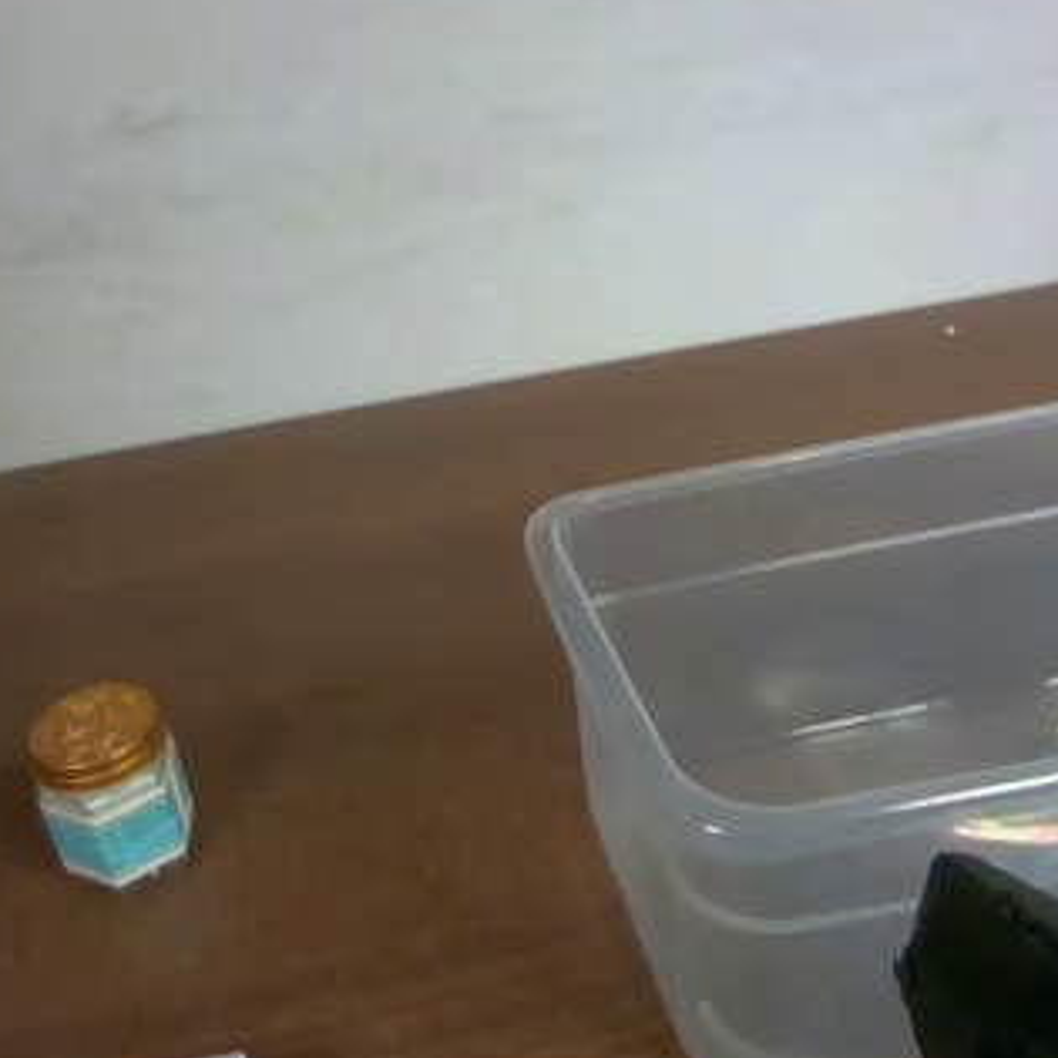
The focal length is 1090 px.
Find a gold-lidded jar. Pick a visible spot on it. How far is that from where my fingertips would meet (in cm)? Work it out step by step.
Where the fingertips would meet: pixel (382, 919), depth ≈ 9.5 cm
Gold-lidded jar: pixel (112, 787), depth ≈ 31.4 cm
Forward = object depth - fingertip depth = 31.4 - 9.5 = 21.9 cm
Right of the fingertips ≈ -8.0 cm
Down from the fingertips ≈ 3.9 cm
Distance = √(forward² + right² + down²) = √(21.9² + (-8.0)² + 3.9²) = 23.6 cm
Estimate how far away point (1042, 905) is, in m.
0.080
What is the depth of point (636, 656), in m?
0.326
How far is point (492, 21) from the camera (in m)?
0.540
